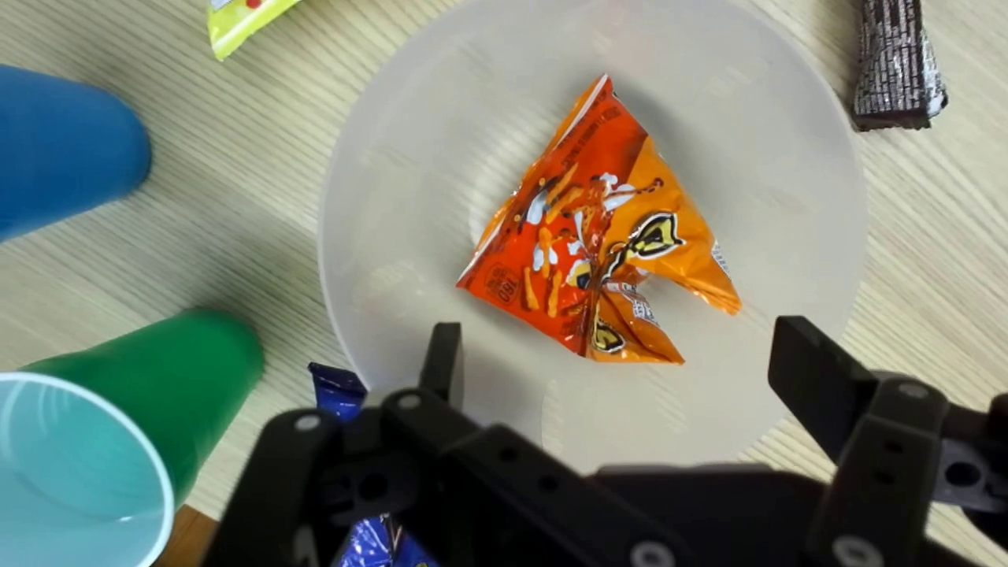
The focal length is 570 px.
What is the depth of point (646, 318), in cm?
26.1
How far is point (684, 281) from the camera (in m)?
0.24
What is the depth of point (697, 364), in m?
0.27
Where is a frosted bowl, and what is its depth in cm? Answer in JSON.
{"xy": [394, 181], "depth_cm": 24.3}
